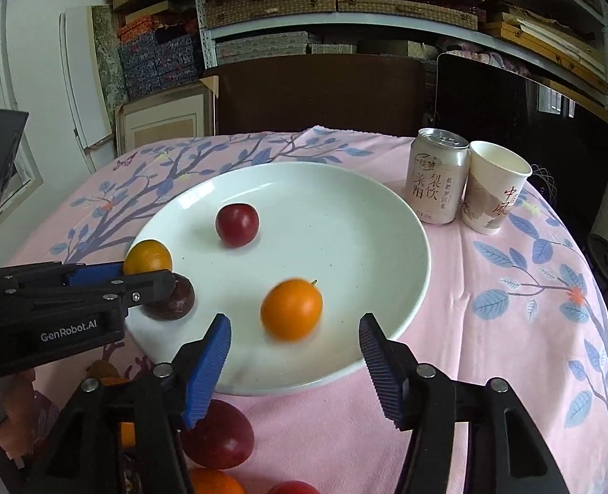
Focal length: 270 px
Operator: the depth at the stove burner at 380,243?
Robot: no stove burner in view
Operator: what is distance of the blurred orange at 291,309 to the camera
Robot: around 15.1 cm
